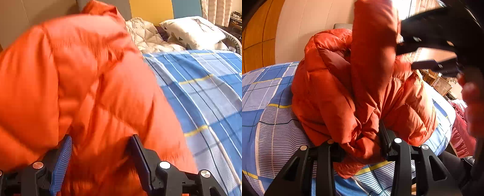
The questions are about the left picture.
depth reading for the white pillow @ (x=192, y=32) (centimetres)	75.6
distant one of the jacket @ (x=66, y=87), the spot at pixel (x=160, y=33)	spot at pixel (x=160, y=33)
farthest of the spot at pixel (x=125, y=19) and the spot at pixel (x=178, y=174)	spot at pixel (x=125, y=19)
the white pillow @ (x=192, y=32) ↔ the jacket @ (x=66, y=87) distance (centimetres)	91.4
